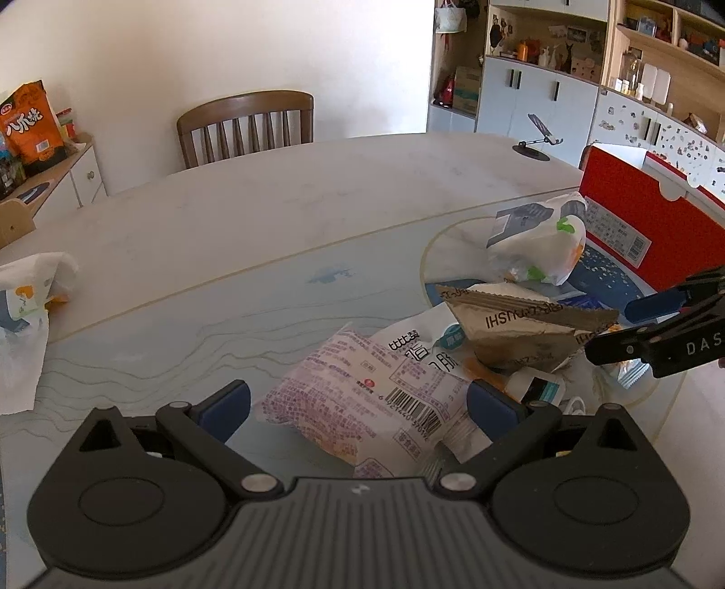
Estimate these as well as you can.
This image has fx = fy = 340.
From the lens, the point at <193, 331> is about 9 inches away.
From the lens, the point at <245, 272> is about 11 inches away.
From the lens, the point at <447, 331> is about 8 inches away.
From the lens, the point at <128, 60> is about 25 inches away.
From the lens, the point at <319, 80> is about 40 inches away.
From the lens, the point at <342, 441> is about 5 inches away.
